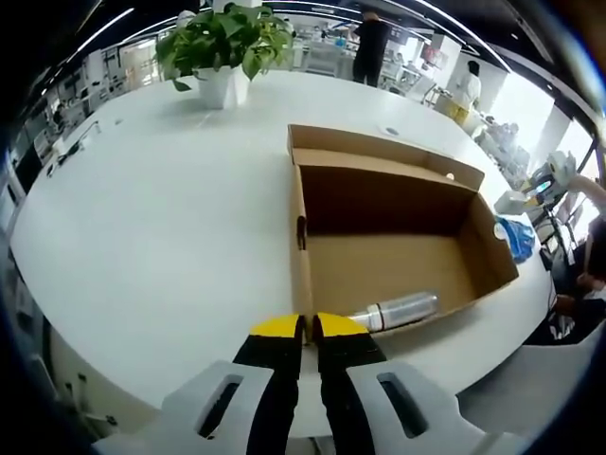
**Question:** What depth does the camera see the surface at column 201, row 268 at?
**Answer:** 7.8 in

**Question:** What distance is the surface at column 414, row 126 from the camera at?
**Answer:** 22.6 in

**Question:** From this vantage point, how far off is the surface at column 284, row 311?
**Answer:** 7.5 in

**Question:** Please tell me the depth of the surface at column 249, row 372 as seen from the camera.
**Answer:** 2.2 in

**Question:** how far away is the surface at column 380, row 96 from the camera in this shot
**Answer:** 29.1 in

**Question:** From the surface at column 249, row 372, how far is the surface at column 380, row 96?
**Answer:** 39.4 in

